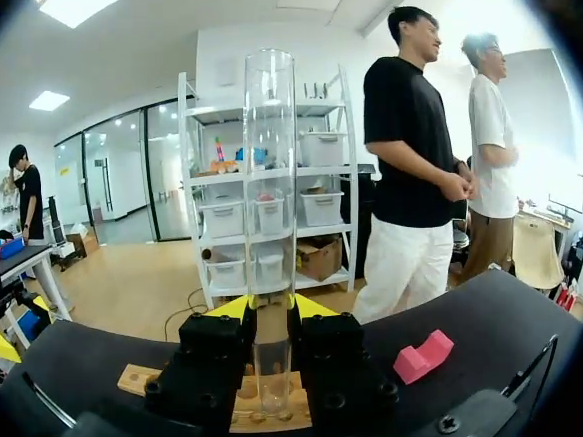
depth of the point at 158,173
9.1 ft
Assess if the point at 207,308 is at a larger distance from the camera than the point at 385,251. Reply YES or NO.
YES
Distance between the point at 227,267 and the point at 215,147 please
3.2 ft
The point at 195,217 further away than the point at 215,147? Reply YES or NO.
NO
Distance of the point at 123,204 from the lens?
10.2 ft
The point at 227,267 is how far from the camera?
4.7 ft
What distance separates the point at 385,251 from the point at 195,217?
3.8 ft
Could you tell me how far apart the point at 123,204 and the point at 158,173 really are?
4.2 ft
